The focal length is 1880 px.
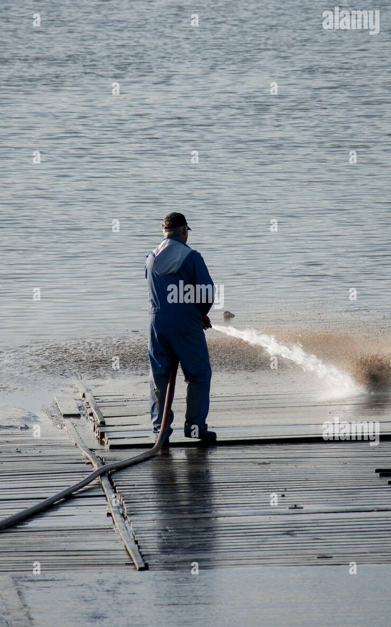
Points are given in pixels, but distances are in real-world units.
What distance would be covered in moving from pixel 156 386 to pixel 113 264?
1090 inches

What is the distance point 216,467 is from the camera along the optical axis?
11.4 metres

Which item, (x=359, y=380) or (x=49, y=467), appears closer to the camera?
(x=49, y=467)

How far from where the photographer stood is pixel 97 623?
22.9 ft

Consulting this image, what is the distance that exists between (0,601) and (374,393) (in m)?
8.97

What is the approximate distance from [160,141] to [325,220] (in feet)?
70.8

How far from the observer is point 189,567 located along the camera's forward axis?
8137 mm

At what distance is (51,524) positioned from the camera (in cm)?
943

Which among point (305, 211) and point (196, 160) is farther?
point (196, 160)

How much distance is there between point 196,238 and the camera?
48.3 metres

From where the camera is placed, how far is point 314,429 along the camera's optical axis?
43.2 ft

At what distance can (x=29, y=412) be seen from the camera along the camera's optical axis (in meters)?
16.7

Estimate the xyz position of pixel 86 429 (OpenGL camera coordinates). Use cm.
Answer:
(-81, -86, -1401)

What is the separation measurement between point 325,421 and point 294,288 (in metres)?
21.1

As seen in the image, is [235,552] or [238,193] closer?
[235,552]

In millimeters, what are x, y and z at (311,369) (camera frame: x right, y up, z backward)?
(1201, -583, -19545)

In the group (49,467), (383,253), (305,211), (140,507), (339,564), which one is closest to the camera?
(339,564)

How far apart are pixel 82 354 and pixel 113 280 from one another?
13.5 meters

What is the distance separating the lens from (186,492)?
10.4 metres

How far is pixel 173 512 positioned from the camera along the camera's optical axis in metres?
9.69

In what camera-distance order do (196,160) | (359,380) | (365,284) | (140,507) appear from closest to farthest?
(140,507) → (359,380) → (365,284) → (196,160)

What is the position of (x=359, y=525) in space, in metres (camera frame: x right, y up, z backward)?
(0.80, -1.03, -9.14)

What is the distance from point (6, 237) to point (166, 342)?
122ft
